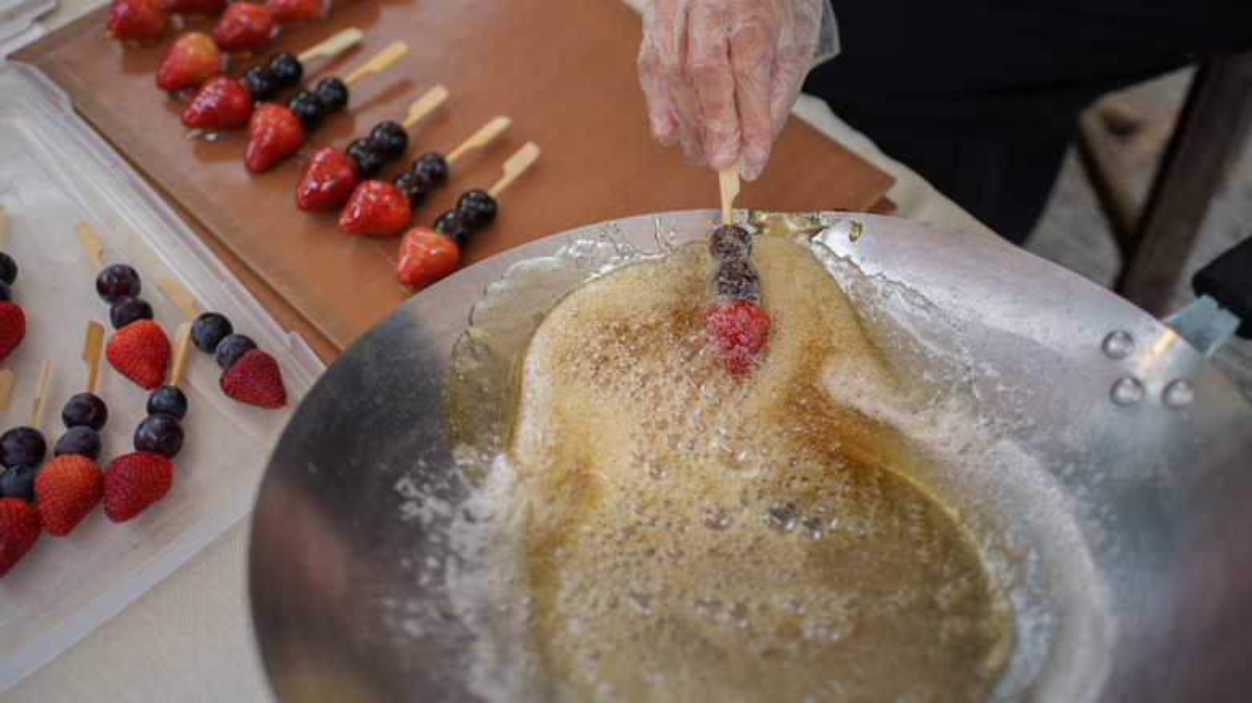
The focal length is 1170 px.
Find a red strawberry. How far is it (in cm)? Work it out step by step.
Location: (66, 491)
Edges: (48, 533), (84, 456)
Apparent size = √((84 - 48)² + (533 - 456)²) = 85 px
Physical size ≈ 3.5 cm
Distance from the camera = focal length · physical size / apparent size = 1170 · 3.5 / 85 = 48.2 cm
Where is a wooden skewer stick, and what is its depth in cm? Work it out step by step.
Location: (92, 352)
Edges: (90, 392), (93, 320)
Apparent size = √((93 - 90)² + (392 - 320)²) = 72 px
Physical size ≈ 3.4 cm
Distance from the camera = focal length · physical size / apparent size = 1170 · 3.4 / 72 = 55.2 cm
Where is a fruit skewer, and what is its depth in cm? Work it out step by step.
Location: (256, 85)
Edges: (183, 124), (360, 31)
Apparent size = √((360 - 183)² + (124 - 31)²) = 200 px
Physical size ≈ 10.8 cm
Distance from the camera = focal length · physical size / apparent size = 1170 · 10.8 / 200 = 63.2 cm
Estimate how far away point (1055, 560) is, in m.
0.421
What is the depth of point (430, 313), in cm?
46.5
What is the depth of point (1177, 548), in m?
0.406
